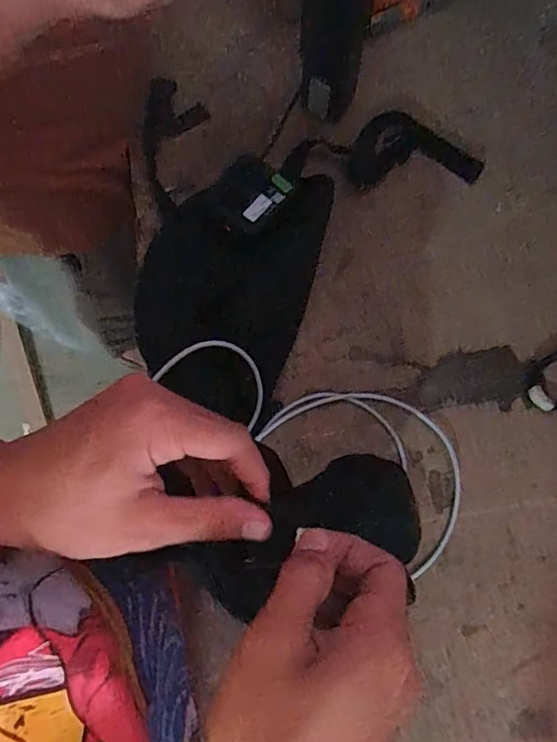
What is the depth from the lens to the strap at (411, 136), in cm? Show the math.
Edges: (346, 166), (482, 162)
Real size parallel to the image plane ≈ 15.3 cm
Size in the image = √((482 - 346)² + (166 - 162)²) = 136 px
Focal length ≈ 540 px
Depth = focal length · real size / size in the image = 540 · 15.3 / 136 = 60.8 cm
